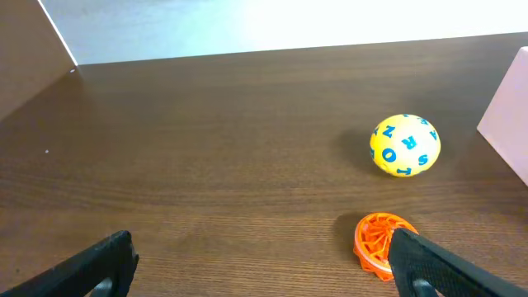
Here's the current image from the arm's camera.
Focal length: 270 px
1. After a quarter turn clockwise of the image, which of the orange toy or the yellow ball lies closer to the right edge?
the yellow ball
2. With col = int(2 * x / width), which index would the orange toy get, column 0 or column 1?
column 1
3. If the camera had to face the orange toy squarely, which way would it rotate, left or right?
right
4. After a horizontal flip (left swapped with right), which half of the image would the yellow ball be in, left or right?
left
